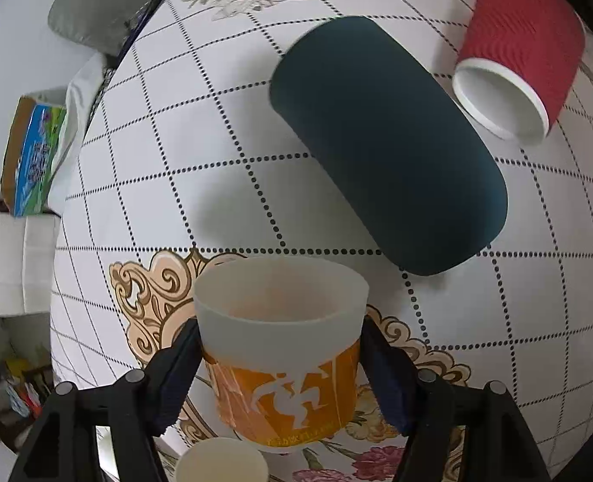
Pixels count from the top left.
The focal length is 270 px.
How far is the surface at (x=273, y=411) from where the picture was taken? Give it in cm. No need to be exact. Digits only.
8
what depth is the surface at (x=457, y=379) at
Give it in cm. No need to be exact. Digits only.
12
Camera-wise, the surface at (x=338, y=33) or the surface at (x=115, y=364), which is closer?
surface at (x=338, y=33)
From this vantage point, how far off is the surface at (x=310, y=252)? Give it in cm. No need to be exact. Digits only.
14
